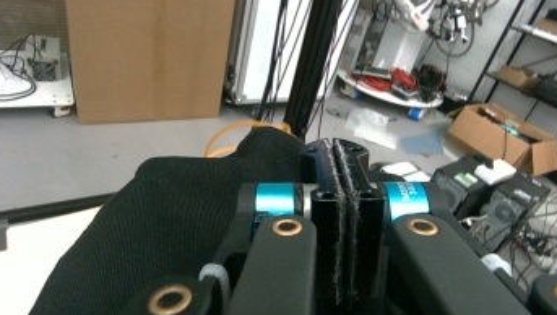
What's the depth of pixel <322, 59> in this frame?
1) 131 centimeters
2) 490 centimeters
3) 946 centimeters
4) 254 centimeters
1)
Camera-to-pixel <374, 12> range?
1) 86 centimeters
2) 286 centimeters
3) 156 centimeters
2)
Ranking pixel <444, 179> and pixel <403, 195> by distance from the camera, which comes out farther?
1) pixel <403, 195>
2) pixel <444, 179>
2)
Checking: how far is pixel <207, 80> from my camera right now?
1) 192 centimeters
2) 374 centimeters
1)
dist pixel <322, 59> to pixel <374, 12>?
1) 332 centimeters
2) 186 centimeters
2)
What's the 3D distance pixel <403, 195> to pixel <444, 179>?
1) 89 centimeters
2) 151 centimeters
2)
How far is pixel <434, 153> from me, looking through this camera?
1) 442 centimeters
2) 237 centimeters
2)
